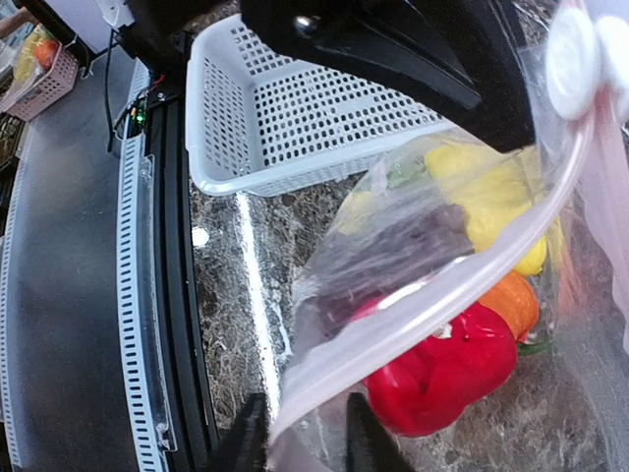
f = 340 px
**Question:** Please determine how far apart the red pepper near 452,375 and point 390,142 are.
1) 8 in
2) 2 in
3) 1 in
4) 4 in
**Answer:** 1

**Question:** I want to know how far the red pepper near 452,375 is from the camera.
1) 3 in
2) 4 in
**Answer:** 2

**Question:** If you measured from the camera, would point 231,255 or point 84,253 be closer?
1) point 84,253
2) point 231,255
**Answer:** 2

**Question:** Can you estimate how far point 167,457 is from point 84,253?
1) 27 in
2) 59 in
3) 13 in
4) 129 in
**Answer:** 3

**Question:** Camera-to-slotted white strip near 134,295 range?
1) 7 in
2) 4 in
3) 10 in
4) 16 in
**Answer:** 4

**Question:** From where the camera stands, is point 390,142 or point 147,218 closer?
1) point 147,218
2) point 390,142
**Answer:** 2

